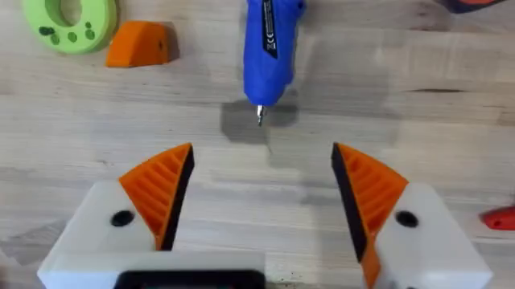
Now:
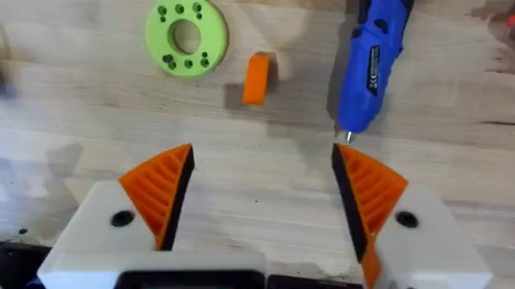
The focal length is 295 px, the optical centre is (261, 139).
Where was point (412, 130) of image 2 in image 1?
[338, 104]
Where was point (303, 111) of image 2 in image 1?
[213, 88]
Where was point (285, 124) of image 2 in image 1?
[195, 105]
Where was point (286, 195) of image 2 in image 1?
[209, 187]
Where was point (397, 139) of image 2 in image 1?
[322, 115]
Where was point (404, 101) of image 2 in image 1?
[324, 70]
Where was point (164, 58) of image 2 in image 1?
[41, 30]
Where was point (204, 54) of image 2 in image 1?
[88, 24]
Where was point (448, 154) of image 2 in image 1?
[383, 130]
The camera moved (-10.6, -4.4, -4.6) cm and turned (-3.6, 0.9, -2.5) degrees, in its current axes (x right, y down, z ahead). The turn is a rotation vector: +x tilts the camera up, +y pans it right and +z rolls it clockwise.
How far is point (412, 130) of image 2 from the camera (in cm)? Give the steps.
Same point in image 1: (338, 104)
Lens distortion: small
Without the rotation = (338, 104) rotated by (3.6, -0.9, 2.5) degrees = (336, 89)
Parallax in x = 336 - 412 = -76 px
Pixels from centre = 336 - 261 = 75 px
Depth = (focal length * move right - pixels from centre * move ahead) / parallax = (295 * (-10.6) - 75 * (-4.6)) / (-76) = (-3127 - (-345)) / (-76) = -2782 / (-76) = 36.6 cm
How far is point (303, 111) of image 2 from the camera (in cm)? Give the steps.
Same point in image 1: (213, 88)
Lens distortion: small
Without the rotation = (213, 88) rotated by (3.6, -0.9, 2.5) degrees = (210, 66)
Parallax in x = 210 - 303 = -93 px
Pixels from centre = 210 - 261 = -51 px
Depth = (focal length * move right - pixels from centre * move ahead) / parallax = (295 * (-10.6) - (-51) * (-4.6)) / (-93) = (-3127 - 234.6) / (-93) = -3361.6 / (-93) = 36.1 cm
